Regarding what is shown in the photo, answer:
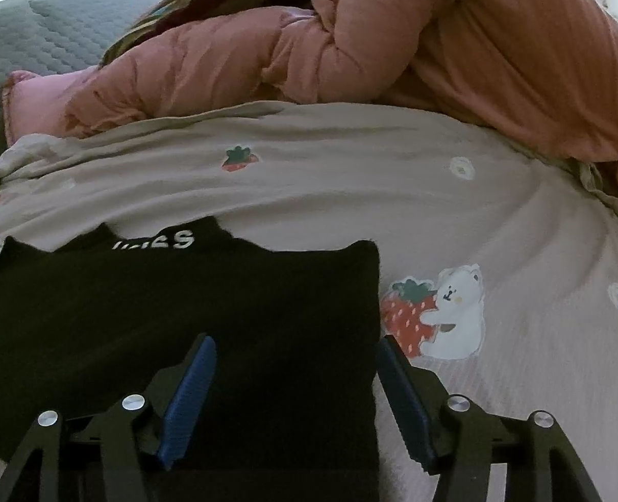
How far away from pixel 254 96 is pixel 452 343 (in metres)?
0.46

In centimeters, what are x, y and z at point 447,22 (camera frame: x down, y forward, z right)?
(-35.0, 34.9, 21.4)

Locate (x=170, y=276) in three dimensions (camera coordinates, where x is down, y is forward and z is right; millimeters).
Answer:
(21, 238, -113)

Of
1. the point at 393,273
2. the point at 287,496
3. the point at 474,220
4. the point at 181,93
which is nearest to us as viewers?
the point at 287,496

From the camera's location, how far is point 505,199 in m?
0.30

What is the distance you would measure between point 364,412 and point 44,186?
611 mm

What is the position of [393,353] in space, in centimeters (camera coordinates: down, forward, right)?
(3.5, 10.1, 2.9)

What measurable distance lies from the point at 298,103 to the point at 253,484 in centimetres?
46.4

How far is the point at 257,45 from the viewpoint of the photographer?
408 millimetres

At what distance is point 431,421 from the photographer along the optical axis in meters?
0.07

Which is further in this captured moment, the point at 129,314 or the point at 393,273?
the point at 393,273

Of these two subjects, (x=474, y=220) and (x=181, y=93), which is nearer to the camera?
(x=474, y=220)

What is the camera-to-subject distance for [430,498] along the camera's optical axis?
0.12 m

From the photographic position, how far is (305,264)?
0.759 ft

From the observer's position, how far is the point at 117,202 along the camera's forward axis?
0.34 m

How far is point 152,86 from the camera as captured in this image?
42.7cm

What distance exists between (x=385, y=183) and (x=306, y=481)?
0.943 ft

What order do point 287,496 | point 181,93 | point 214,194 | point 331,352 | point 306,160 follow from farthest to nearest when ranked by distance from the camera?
1. point 181,93
2. point 306,160
3. point 214,194
4. point 331,352
5. point 287,496

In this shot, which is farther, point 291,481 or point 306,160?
point 306,160

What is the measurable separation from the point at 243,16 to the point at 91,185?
38.0 cm

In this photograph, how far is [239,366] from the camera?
16.7cm

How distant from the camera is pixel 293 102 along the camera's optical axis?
441 millimetres

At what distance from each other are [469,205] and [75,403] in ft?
1.26
